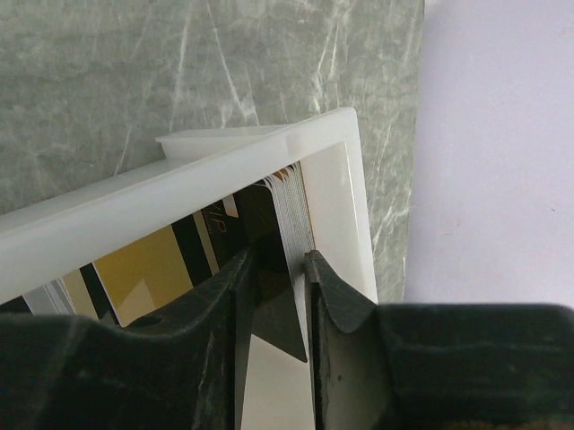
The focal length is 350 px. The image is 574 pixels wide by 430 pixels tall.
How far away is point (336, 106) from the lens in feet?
0.808

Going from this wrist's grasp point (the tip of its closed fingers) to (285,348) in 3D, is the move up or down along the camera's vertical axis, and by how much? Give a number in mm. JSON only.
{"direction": "down", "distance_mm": 43}

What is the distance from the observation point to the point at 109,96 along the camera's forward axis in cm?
13.9

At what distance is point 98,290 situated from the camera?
137 millimetres

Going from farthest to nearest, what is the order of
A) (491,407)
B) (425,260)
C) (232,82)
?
1. (425,260)
2. (232,82)
3. (491,407)

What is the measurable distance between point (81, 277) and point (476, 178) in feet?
1.183

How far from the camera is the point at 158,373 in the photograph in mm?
51

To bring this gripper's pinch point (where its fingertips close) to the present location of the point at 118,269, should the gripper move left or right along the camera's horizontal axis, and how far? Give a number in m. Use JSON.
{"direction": "left", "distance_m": 0.068}

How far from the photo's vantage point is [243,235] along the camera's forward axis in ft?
0.476

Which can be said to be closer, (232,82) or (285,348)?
(285,348)

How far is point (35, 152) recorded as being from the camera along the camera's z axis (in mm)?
124

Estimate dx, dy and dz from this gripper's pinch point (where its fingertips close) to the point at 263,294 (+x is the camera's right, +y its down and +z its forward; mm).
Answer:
(-10, 18, 1)

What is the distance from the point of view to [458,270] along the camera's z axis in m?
0.383

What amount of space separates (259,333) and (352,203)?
0.247 ft

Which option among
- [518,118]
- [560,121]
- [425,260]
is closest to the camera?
[560,121]

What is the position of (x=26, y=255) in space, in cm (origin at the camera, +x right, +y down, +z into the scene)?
(-4.7, 0.8, 6.2)

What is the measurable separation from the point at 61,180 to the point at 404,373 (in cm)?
14.2

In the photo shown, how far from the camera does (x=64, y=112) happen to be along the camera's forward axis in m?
0.129

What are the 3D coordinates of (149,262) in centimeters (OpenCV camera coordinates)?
(-6.2, 2.2, 15.1)

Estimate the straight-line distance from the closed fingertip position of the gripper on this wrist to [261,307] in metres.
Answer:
0.028

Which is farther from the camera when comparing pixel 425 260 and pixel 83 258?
pixel 425 260

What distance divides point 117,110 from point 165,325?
0.106 m

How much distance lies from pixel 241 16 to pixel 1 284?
166 mm

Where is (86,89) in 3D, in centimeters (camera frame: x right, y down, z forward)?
(-7.9, -4.7, 13.3)

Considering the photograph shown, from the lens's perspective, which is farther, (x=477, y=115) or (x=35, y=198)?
(x=477, y=115)

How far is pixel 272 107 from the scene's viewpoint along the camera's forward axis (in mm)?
203

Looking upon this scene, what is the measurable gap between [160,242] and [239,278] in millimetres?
60
